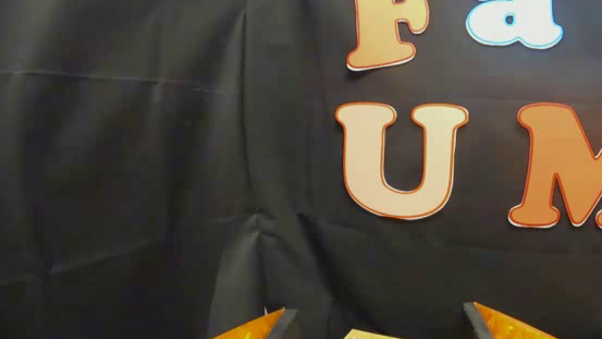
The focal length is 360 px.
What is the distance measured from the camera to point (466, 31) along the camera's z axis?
71.2 cm

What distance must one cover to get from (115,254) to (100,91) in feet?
1.167

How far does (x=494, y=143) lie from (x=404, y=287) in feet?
1.622

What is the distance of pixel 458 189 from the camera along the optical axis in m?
0.758

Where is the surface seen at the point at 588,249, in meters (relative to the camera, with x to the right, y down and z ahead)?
(0.639, 0.222, 0.576)

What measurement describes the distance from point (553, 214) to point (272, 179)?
2.456 feet

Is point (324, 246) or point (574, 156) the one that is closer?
point (574, 156)

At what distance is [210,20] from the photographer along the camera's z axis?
2.757 ft

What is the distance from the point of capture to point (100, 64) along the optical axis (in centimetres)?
57.9

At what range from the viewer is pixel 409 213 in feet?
2.752

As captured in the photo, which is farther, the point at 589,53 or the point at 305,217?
the point at 305,217

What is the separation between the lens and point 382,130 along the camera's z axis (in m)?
0.865

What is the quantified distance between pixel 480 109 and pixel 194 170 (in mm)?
696

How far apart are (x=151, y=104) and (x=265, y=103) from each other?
36.3 centimetres

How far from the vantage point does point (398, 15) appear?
2.651ft

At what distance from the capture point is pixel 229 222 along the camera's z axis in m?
0.918

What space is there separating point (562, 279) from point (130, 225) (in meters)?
0.975

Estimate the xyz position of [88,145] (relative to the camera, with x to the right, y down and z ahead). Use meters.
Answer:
(-0.408, -0.045, 0.574)

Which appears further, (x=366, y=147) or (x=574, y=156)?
(x=366, y=147)

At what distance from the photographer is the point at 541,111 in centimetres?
62.2

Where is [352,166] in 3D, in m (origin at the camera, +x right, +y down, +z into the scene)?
(0.136, -0.010, 0.923)
